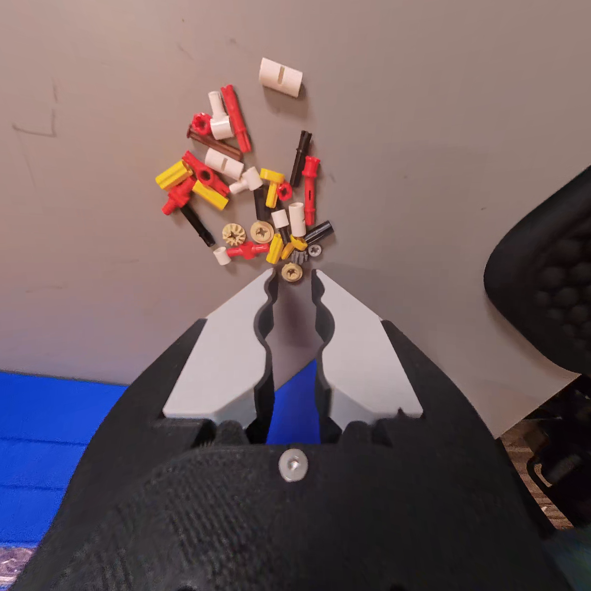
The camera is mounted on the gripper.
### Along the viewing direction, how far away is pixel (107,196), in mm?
127 mm

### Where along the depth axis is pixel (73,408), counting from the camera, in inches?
7.5 in

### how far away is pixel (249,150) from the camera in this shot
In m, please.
0.112 m

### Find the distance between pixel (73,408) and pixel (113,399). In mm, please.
25 mm

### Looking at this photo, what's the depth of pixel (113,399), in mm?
205 mm

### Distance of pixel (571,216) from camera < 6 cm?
No

